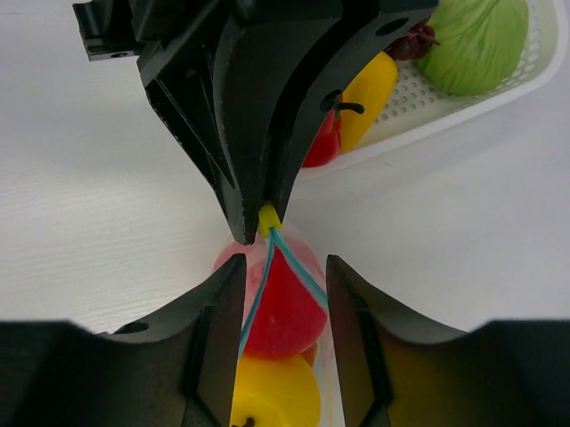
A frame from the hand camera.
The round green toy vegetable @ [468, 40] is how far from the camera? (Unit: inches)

I'd say 11.6 inches.

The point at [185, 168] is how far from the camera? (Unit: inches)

I'd say 12.3 inches.

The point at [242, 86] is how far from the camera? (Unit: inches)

I'd say 3.2 inches.

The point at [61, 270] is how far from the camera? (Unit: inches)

I'd say 11.1 inches.

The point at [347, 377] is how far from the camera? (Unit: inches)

I'd say 3.7 inches.

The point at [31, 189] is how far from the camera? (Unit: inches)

I'd say 11.2 inches.

